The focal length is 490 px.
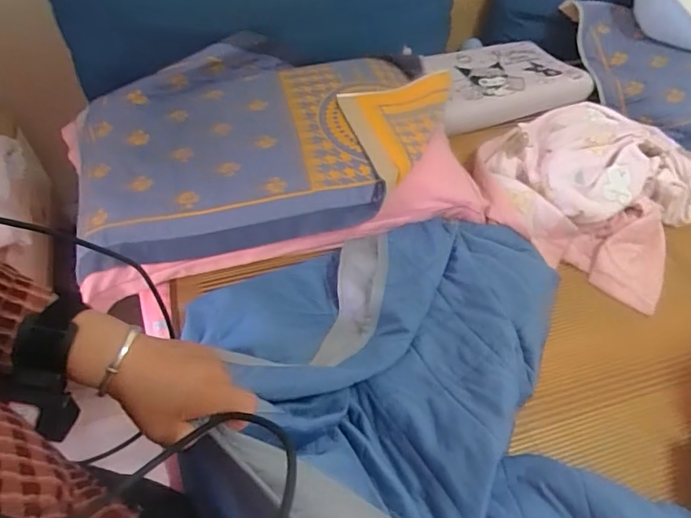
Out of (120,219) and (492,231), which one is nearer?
(120,219)

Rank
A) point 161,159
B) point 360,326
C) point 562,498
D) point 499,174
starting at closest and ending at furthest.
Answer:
point 562,498, point 360,326, point 161,159, point 499,174

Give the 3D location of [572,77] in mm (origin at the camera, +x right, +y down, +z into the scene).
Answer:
(504, -403, 1084)

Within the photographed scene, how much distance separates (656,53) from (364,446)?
3.494ft

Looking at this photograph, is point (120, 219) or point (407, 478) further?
point (120, 219)

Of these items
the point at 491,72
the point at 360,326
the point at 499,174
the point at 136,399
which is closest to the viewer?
the point at 136,399

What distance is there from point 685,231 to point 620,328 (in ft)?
0.919

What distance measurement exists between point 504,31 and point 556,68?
0.653ft

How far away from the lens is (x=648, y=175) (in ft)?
2.941

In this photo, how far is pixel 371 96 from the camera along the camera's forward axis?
905 mm

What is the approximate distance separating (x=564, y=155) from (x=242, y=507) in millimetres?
789

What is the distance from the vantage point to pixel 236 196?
0.793m

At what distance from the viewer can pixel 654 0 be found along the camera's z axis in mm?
1101

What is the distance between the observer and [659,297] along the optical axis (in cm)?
84.3

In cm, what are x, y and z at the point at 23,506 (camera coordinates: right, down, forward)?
(-16.9, 13.0, 25.7)

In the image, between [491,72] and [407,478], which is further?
[491,72]

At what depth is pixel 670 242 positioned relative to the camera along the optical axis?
0.904 meters

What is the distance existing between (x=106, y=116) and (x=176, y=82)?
139 millimetres

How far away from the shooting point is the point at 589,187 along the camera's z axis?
0.865 m

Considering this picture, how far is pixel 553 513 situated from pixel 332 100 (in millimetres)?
723

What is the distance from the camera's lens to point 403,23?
3.822ft

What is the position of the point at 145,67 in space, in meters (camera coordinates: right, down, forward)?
(-0.430, -0.413, 1.051)

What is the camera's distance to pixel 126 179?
2.626 ft
